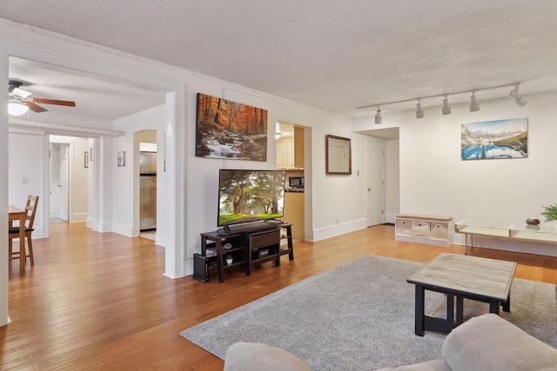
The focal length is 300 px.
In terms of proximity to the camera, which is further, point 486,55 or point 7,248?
point 486,55

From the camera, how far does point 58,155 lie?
366 inches

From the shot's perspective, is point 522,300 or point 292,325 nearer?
point 292,325

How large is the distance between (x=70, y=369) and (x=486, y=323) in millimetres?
2288

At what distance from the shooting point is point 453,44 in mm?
3039

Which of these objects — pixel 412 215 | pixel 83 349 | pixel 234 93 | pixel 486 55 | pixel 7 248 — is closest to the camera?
pixel 83 349

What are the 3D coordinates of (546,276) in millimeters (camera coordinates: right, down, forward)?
(3233, 1104, 3678)

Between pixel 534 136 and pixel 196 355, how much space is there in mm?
5728

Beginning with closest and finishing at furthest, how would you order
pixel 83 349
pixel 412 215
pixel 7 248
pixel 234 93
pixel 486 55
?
pixel 83 349 < pixel 7 248 < pixel 486 55 < pixel 234 93 < pixel 412 215

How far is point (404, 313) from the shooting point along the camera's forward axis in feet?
8.71

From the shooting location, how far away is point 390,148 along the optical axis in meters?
8.12

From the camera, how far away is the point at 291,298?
299 cm

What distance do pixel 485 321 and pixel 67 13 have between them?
3.32m

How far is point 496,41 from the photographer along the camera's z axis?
2951mm

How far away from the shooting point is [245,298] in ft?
9.94

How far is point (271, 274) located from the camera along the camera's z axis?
3826mm

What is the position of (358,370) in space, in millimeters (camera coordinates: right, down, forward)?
(487, 1133, 1861)

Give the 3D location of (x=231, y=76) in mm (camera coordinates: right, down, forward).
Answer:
(-599, -1410, 3914)

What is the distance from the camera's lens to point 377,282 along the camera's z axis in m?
3.44

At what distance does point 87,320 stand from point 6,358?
595mm

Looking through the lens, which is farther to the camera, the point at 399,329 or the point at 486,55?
the point at 486,55

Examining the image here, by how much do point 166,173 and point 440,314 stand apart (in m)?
3.22

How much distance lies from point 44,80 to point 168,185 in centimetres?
219
